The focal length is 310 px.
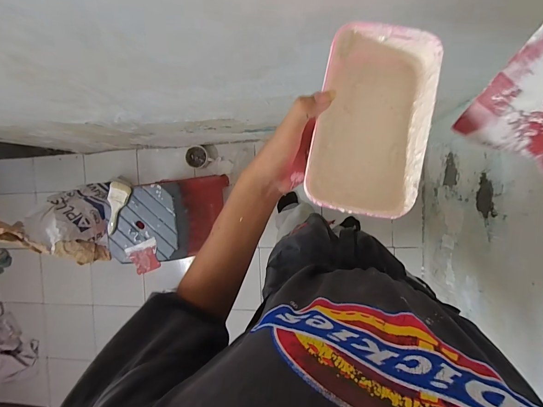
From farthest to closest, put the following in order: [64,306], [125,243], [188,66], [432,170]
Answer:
[64,306]
[432,170]
[125,243]
[188,66]

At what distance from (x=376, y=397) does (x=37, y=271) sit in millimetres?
1981

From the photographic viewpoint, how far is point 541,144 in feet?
0.95

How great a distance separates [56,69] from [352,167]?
543mm

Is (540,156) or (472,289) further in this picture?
(472,289)

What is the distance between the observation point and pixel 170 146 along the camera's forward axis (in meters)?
1.51

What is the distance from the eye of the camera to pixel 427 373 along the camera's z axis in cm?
21.6

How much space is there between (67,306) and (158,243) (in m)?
1.02

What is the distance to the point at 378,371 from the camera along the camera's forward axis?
0.22 metres

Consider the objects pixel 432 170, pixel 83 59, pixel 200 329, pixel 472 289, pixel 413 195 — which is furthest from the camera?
pixel 432 170

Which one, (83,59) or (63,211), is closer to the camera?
(83,59)

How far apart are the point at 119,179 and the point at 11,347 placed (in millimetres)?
1017

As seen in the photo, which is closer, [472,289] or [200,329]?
[200,329]

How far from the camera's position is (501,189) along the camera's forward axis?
73.8 cm

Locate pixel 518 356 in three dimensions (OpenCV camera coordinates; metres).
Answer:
(0.548, 0.339, 0.684)

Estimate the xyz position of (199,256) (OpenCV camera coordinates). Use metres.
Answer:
(-0.092, 0.067, 0.394)

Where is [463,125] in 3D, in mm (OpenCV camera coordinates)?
(201, -82, 323)

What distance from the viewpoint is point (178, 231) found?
1.05m

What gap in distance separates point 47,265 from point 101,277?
0.29m

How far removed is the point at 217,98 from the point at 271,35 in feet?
1.10

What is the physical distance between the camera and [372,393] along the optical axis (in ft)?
0.64

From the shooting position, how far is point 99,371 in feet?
0.90

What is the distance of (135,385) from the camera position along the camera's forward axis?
25.1 cm
